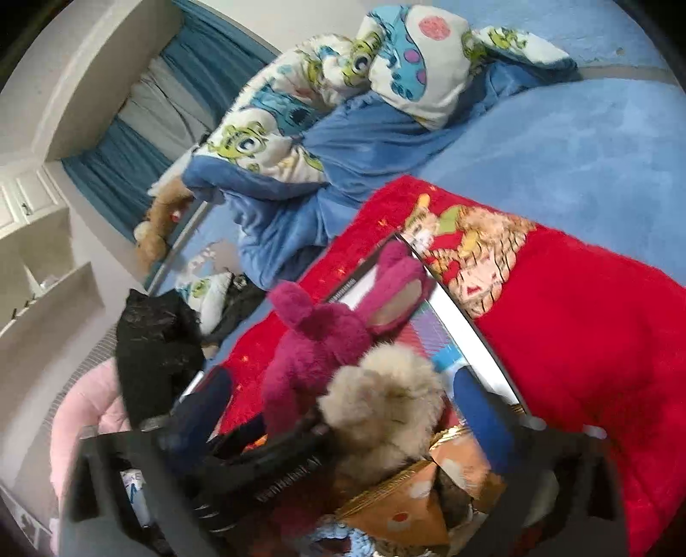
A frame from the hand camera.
Input: What distance is pixel (229, 243) from the camera at, in inches? Answer in a sentence.
Output: Its depth is about 47.7 inches.
Input: How far is it from pixel (472, 202) over to pixel (362, 164), in inches? Answer in a sentence.
Output: That's roughly 16.9 inches.
Input: Does the camera see pixel (362, 164) from a shorter distance than pixel (443, 483)?
Output: no
Input: Which is more close to camera, pixel (218, 223) or pixel (472, 202)? Tell me briefly.
Output: Should be pixel (472, 202).
Input: distance camera pixel (219, 222)
In inches, please. Tell me briefly.
Output: Close to 45.5 inches.
Input: i need the depth for pixel (115, 263)
In inches, please. Tell me briefly.
Output: About 46.7 inches from the camera.
